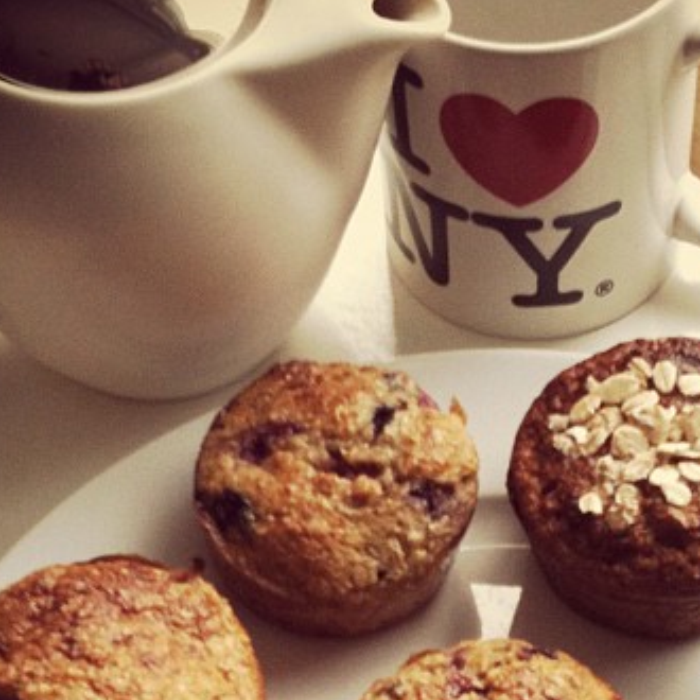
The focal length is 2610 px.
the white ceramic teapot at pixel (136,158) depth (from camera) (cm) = 62.5
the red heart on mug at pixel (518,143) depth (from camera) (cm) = 66.0
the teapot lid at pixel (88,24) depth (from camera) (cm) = 63.0
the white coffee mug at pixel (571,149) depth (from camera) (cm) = 66.3
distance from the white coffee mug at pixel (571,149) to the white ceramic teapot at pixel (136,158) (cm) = 11.3
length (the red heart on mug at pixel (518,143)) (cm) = 3.8
